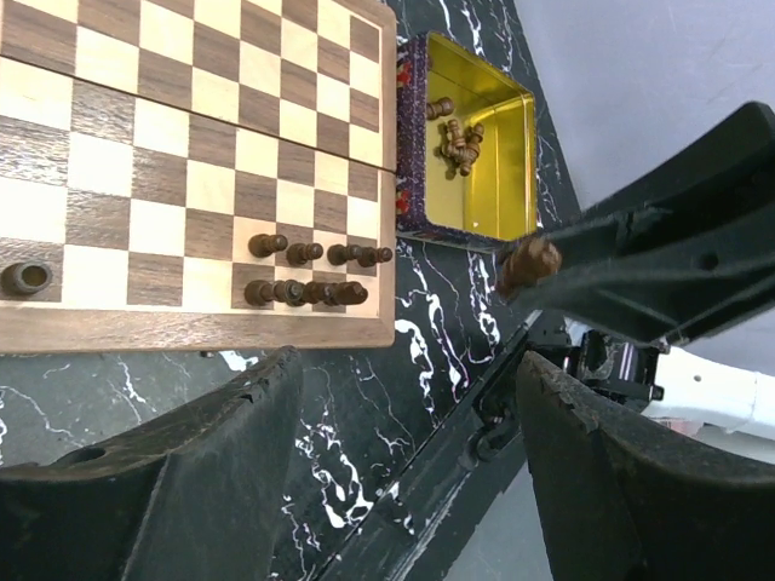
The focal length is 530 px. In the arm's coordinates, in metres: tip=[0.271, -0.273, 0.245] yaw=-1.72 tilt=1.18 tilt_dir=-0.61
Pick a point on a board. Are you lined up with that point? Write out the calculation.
Board: pixel (87, 178)
Spot straight below the gripper: (137, 351)
Gap right in the image: about -0.030 m
Gap up in the image: about 0.092 m
Image right, in the arm's axes = (cos(yaw), sin(yaw)) = (cos(-1.72), sin(-1.72)) = (-0.149, -0.989)
Image up, in the arm's axes = (-sin(yaw), cos(yaw)) = (0.989, -0.149)
Move = gap right * image right + gap up * image up = -0.030 * (-0.149, -0.989) + 0.092 * (0.989, -0.149) = (0.095, 0.016) m
New position = tip + move = (0.271, -0.273) + (0.095, 0.016) = (0.366, -0.257) m
Length of the move = sqrt(0.095^2 + 0.016^2) = 0.096 m
Lined up (within 0.02 m)? 0.096 >= 0.02, so no
